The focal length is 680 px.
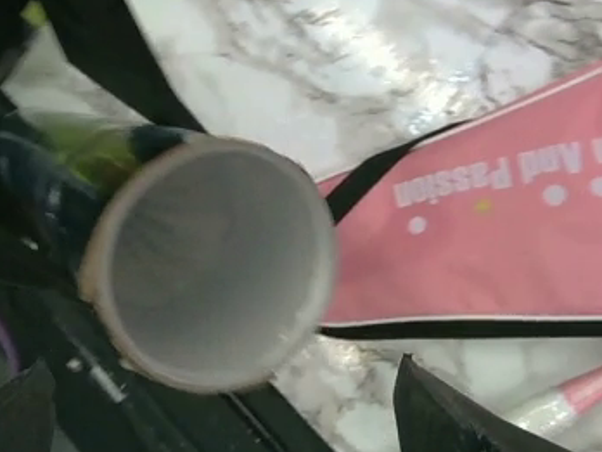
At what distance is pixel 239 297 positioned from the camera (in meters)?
0.204

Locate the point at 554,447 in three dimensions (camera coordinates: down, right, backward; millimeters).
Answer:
(31, 36, -96)

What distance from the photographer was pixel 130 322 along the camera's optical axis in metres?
0.173

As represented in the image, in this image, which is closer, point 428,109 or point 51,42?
point 428,109

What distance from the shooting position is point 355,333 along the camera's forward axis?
0.430 meters

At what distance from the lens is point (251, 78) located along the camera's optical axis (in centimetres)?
49.6

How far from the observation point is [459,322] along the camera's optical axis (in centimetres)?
40.3

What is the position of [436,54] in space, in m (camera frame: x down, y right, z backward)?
(-0.109, 0.086, -0.455)

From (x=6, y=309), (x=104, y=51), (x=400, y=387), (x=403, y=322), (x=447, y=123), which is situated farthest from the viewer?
(x=6, y=309)

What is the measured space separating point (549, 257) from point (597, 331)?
47 mm

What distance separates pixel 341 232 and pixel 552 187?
125mm

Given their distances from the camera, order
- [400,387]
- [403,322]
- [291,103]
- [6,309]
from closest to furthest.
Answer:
[400,387]
[403,322]
[291,103]
[6,309]

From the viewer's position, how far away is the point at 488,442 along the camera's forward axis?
9.6 cm

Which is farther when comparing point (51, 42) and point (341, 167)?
point (51, 42)

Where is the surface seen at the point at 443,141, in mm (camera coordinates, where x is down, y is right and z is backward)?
(-50, 85, -423)

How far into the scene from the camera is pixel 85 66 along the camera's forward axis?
0.240 meters

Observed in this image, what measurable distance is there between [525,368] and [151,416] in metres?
0.269

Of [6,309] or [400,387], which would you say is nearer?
[400,387]

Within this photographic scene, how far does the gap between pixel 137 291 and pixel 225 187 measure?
0.127 feet

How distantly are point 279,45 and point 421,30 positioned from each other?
0.323 ft

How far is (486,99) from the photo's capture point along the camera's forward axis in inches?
17.41

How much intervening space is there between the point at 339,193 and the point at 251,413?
0.559ft

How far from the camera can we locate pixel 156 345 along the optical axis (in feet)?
0.574
